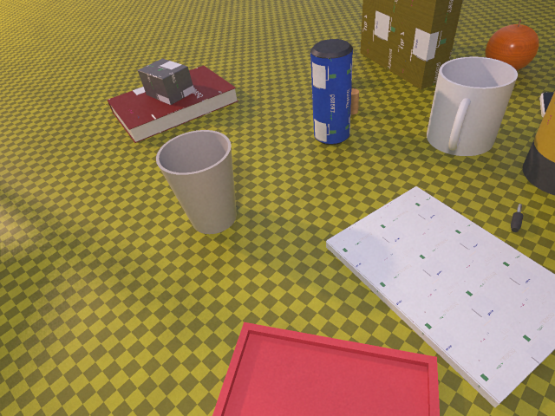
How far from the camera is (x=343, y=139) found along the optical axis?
54.7 centimetres

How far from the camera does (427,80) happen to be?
0.633 metres

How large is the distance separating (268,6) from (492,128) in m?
0.797

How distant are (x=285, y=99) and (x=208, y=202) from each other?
33.0 cm

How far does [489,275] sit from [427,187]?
141mm

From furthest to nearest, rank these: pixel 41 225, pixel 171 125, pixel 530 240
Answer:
pixel 171 125 > pixel 41 225 > pixel 530 240

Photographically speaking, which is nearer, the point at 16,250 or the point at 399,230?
the point at 399,230

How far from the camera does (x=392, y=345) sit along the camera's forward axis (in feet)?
1.081

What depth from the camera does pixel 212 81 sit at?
685mm

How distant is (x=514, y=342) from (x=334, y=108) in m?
0.334

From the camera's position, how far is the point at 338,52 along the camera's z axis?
18.09 inches

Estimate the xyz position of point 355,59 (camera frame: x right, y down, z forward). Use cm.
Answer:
(15.6, -29.5, 75.2)

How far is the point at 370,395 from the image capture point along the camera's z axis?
0.982ft

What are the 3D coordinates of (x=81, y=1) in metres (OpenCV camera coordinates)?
(-0.678, -0.717, 1.313)

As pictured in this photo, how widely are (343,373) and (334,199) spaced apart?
0.215 metres

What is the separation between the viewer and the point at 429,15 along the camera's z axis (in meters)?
0.565

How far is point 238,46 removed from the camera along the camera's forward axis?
86.5 centimetres

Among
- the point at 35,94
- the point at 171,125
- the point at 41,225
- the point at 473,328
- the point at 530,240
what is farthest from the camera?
the point at 35,94

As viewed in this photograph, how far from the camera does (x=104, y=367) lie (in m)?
0.342

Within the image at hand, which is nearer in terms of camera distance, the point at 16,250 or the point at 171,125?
the point at 16,250

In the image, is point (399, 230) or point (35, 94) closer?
point (399, 230)

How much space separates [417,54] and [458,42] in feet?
0.687

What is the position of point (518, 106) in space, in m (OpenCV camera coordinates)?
(0.365, -0.155, 0.575)
